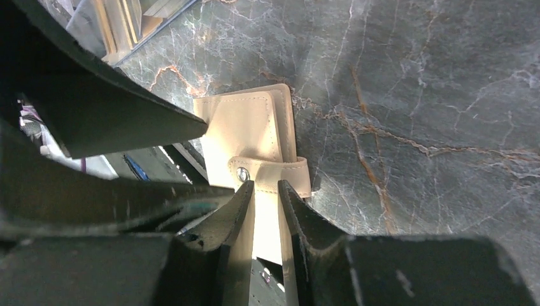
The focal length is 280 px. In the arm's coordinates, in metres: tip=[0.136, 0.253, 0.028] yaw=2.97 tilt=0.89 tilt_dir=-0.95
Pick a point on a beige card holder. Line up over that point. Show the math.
Beige card holder: pixel (248, 140)
Where the gripper would land: (266, 185)
Gap right in the image ~ -0.019 m
Gap up in the image ~ 0.021 m
Image right, in the arm's axes = (cos(yaw), sin(yaw)) = (cos(2.97), sin(2.97)) = (-0.985, 0.171)
Image up, in the arm's axes = (-sin(yaw), cos(yaw)) = (-0.171, -0.985)
Move = gap right * image right + gap up * image up = -0.019 * (-0.985, 0.171) + 0.021 * (-0.171, -0.985) = (0.015, -0.024) m
New position = tip + move = (0.136, 0.253) + (0.015, -0.024) = (0.151, 0.229) m
Distance to move = sqrt(0.015**2 + (-0.024)**2) = 0.028 m
Lined up before the move (within 0.02 m)? 0.028 >= 0.02, so no
